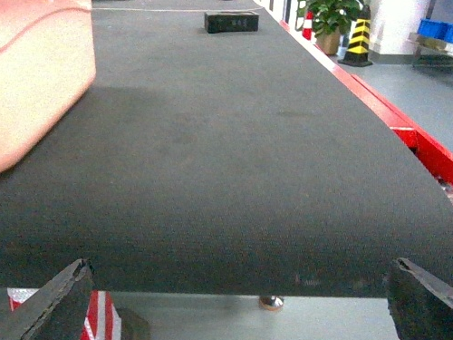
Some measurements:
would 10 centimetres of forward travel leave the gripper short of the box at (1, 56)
Yes.

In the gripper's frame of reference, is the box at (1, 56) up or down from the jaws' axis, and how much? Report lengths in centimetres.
2.2 centimetres up.

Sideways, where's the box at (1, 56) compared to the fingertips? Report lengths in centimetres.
15.5 centimetres to the left.

